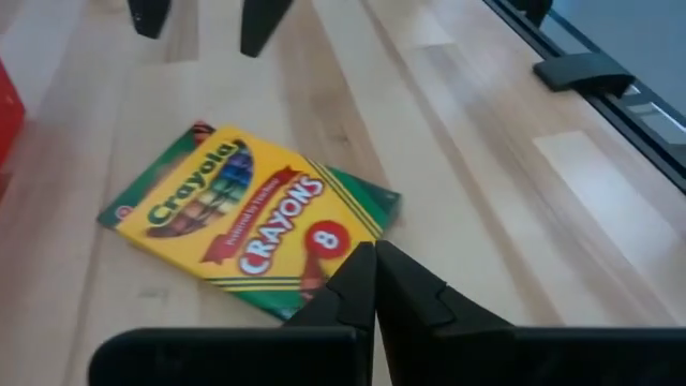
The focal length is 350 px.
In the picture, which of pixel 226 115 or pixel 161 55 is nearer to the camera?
pixel 226 115

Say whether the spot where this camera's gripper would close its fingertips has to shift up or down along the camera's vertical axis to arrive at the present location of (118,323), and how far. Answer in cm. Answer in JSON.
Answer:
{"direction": "down", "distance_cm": 2.6}

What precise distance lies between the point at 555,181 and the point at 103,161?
8.66 inches

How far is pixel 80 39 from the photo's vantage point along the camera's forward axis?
232 millimetres

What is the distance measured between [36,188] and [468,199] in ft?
0.65

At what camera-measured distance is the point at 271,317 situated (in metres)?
0.12

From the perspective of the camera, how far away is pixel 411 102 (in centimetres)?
20.0

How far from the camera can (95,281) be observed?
0.431 ft

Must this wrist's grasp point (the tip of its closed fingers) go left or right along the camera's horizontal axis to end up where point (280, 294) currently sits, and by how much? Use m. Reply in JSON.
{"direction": "left", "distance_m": 0.034}

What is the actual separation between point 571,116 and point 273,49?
187 millimetres

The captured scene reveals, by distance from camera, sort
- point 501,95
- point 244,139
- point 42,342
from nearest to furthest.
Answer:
point 42,342
point 244,139
point 501,95

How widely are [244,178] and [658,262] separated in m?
0.18

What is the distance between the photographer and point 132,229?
139 mm

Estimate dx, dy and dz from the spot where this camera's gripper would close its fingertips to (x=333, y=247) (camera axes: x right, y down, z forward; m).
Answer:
(-0.015, 0.001, 0.029)

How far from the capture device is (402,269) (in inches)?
3.29

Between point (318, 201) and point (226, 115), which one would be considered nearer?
point (318, 201)

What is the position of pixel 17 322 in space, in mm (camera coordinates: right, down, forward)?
(-116, 45, 122)

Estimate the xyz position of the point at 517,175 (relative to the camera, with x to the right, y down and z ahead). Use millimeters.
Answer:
(84, -10, 168)

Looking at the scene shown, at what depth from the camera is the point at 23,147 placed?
0.17 meters

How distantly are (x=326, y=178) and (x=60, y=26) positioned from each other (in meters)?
0.24

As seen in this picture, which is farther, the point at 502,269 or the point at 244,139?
the point at 244,139

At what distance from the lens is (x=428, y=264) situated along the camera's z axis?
13.9cm

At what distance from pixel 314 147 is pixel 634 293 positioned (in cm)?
14.9

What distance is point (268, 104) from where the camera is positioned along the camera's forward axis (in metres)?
0.20

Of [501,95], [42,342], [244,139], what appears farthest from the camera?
[501,95]

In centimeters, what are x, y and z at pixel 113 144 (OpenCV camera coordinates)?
(-11.8, -2.6, 17.5)

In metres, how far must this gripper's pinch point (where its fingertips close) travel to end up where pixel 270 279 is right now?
0.04
